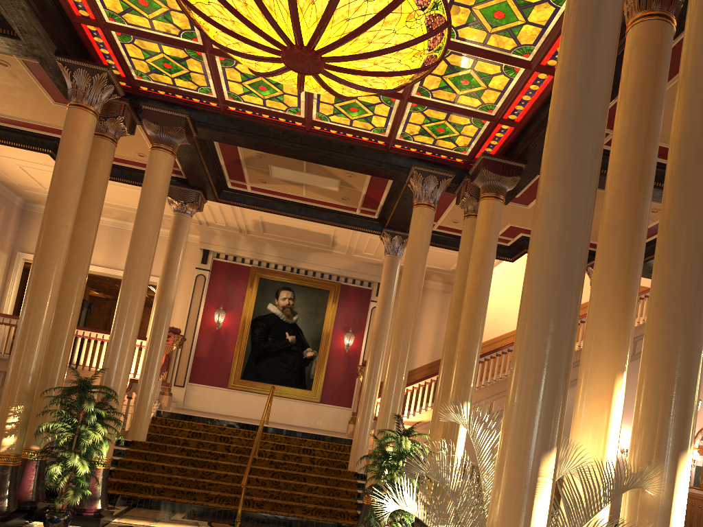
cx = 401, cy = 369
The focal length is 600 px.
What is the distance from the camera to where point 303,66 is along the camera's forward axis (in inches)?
249

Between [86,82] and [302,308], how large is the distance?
9503 mm

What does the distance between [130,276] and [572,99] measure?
6816 millimetres

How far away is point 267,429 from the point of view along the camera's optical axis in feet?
41.8

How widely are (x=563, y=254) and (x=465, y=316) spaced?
4.94 m

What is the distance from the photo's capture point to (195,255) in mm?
16666

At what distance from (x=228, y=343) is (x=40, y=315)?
9023 millimetres

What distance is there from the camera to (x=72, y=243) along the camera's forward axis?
828 centimetres

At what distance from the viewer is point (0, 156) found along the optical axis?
12.7 m

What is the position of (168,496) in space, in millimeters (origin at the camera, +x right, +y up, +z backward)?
(-3873, -2150, -10129)

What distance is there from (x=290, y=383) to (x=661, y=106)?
13.3 metres

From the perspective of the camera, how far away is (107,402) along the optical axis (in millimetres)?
8215

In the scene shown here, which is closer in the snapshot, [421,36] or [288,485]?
[421,36]

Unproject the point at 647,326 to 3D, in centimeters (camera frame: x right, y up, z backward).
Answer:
(153, 26, -369)

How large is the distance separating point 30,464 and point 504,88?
777 cm

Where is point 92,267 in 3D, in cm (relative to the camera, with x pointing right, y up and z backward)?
(-832, 276, -1615)

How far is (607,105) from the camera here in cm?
356

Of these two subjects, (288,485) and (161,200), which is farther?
(288,485)

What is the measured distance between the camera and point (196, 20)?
650 centimetres

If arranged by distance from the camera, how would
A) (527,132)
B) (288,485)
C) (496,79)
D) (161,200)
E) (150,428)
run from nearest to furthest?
1. (496,79)
2. (527,132)
3. (161,200)
4. (288,485)
5. (150,428)

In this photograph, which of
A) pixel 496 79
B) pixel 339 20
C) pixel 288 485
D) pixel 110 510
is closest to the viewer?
pixel 339 20

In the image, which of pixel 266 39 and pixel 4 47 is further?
pixel 4 47

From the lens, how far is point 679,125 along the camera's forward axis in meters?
3.74
